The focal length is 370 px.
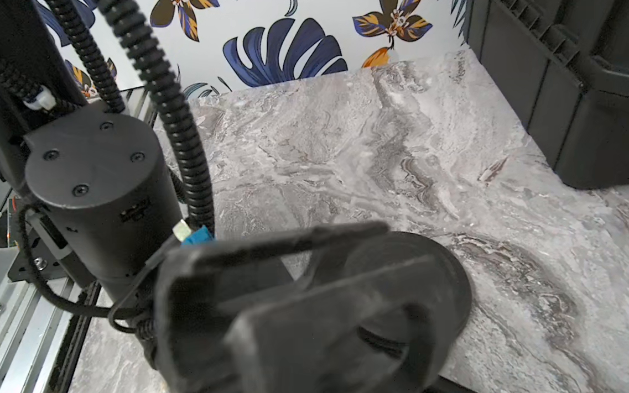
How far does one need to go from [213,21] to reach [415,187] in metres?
0.435

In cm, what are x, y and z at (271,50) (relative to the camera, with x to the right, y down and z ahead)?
(-7.7, -23.3, 67.1)

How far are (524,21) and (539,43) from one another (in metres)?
0.050

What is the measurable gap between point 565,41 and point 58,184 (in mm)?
412

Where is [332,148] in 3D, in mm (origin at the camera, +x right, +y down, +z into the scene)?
(20, -55, 484)

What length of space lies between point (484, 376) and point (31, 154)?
297 mm

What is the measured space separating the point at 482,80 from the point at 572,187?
234mm

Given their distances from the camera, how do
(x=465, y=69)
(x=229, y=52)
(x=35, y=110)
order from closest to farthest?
(x=35, y=110)
(x=465, y=69)
(x=229, y=52)

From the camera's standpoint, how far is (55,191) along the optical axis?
15.0 centimetres

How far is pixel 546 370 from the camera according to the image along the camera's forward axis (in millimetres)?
257

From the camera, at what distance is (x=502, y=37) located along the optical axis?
1.657ft

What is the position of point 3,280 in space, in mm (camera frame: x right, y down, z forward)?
(-317, 80, 354)

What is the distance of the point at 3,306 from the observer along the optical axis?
1.080ft

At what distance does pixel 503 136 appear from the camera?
1.527ft

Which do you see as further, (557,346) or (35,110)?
(557,346)

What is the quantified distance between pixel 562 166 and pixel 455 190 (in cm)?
10.1

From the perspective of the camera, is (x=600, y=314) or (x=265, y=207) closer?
(x=600, y=314)

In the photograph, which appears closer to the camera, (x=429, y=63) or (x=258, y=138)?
(x=258, y=138)

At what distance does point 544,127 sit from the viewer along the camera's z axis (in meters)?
0.416

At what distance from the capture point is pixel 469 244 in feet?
1.136

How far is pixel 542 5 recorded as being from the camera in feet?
1.356

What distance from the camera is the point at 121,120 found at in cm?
18.1

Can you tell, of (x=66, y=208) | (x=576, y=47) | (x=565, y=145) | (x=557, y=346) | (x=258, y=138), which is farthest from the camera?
(x=258, y=138)
